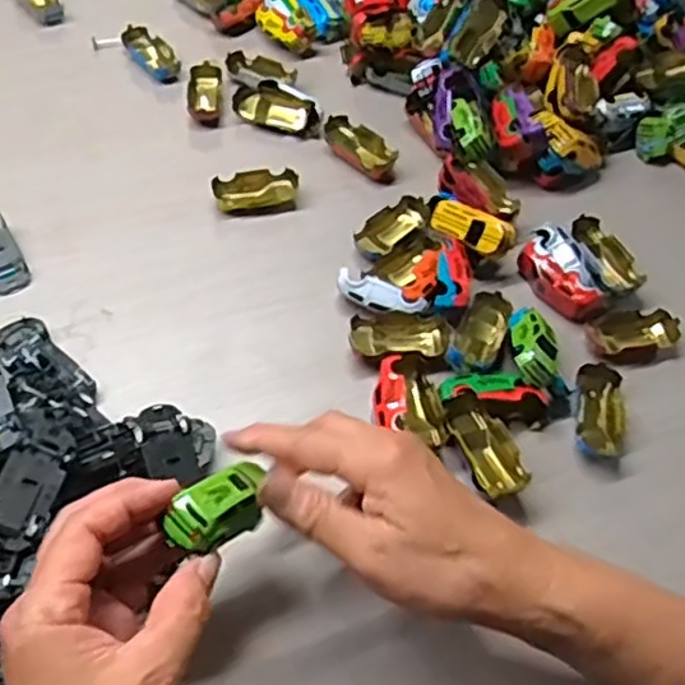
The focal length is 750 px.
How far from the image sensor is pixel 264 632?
1.327 ft

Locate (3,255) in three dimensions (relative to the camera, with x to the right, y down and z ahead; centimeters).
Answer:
(-23.3, -6.0, 50.4)

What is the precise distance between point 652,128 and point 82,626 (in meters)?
0.57

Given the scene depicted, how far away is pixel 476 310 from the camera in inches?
20.46

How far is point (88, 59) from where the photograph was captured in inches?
25.74

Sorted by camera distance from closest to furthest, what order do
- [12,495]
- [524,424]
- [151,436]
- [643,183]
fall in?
[12,495], [151,436], [524,424], [643,183]

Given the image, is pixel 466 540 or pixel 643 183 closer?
pixel 466 540

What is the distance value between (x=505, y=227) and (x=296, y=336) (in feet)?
0.54

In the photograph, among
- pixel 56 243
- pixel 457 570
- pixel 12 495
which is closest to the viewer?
pixel 457 570

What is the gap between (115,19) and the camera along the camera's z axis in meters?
0.68

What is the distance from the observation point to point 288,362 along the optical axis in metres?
0.49

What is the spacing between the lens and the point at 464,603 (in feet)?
1.02

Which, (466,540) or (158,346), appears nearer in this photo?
(466,540)

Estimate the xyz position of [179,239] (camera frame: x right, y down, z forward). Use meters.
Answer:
(-0.121, -0.077, 0.549)

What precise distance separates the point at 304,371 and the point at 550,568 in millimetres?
213

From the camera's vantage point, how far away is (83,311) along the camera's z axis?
497 millimetres

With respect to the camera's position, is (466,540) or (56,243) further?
(56,243)

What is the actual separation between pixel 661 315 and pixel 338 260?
0.23 m

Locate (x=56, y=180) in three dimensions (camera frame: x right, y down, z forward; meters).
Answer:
(-0.223, -0.127, 0.573)

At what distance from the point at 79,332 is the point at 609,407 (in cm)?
34.7

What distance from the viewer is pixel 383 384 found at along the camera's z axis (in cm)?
46.1

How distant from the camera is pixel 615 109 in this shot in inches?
24.70

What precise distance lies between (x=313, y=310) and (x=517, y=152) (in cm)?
21.3
